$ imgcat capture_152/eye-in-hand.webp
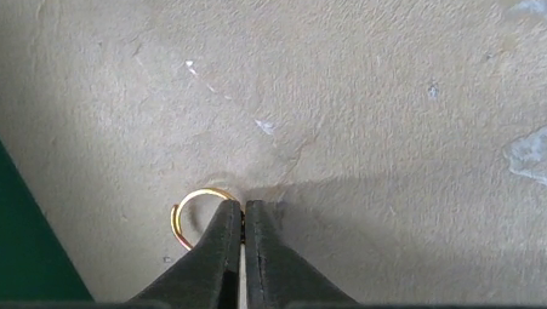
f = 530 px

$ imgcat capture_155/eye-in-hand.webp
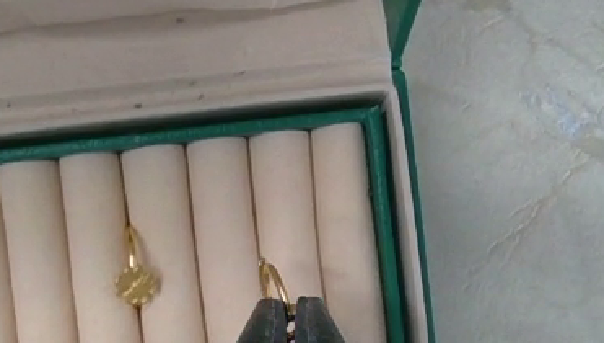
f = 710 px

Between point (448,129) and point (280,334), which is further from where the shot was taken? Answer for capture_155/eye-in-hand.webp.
Point (448,129).
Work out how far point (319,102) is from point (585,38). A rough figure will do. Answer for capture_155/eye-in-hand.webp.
12 cm.
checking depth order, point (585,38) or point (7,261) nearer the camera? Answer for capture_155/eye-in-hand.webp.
Point (7,261).
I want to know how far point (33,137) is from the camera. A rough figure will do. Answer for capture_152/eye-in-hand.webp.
16 cm.
